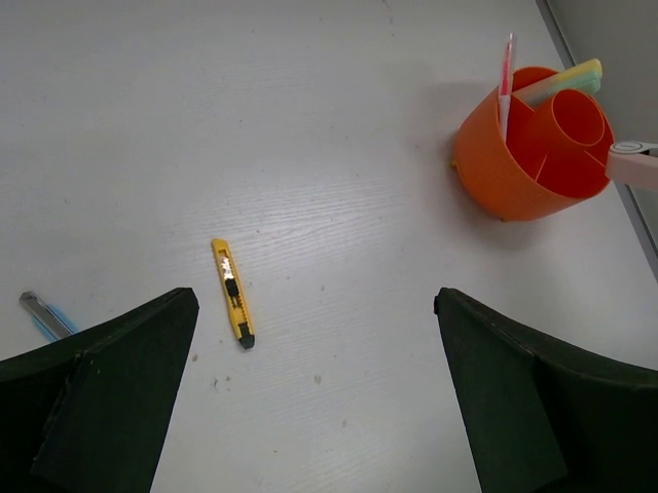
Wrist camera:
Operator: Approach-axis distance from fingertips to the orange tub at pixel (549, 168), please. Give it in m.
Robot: Close to 0.24 m.
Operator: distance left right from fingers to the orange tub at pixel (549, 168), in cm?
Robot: That's 23 cm right.
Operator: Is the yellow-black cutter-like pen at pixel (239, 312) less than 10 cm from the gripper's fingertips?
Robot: No
